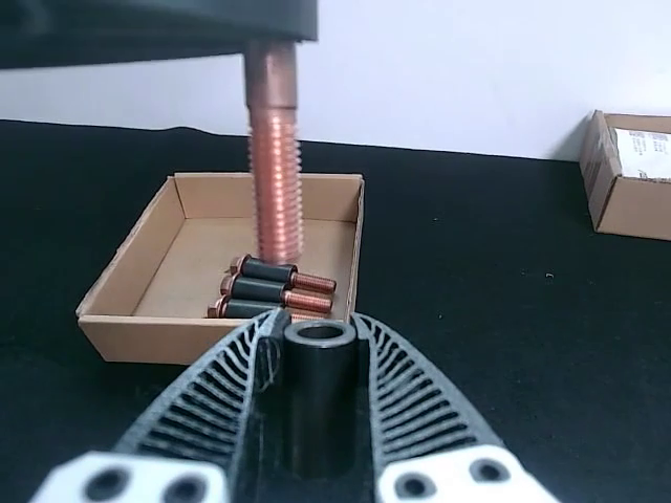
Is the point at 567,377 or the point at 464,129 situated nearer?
the point at 567,377

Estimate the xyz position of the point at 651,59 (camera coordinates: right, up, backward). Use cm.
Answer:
(24.7, 15.7, -38.3)

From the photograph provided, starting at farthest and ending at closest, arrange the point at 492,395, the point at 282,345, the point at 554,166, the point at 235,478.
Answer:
the point at 554,166, the point at 492,395, the point at 282,345, the point at 235,478

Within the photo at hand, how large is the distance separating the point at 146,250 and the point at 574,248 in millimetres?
316

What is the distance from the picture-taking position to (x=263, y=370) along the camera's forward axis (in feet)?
0.366

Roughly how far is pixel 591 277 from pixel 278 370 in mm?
285

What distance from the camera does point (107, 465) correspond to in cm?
7.4

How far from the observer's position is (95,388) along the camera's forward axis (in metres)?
0.284

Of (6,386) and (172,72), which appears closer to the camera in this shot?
(6,386)

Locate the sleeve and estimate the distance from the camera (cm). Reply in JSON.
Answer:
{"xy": [318, 387], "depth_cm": 11.7}

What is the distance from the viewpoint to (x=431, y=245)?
14.43 inches

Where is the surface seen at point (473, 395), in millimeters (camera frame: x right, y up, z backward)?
(71, -81, -267)

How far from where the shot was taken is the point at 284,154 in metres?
0.089

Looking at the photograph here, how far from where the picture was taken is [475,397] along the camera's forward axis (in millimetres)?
265

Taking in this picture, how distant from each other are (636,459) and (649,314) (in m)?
0.107

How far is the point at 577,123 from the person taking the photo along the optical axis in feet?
1.407

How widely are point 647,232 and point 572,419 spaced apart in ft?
0.593

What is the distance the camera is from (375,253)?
364mm

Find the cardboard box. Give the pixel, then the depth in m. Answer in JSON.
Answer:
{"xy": [147, 333], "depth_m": 0.266}
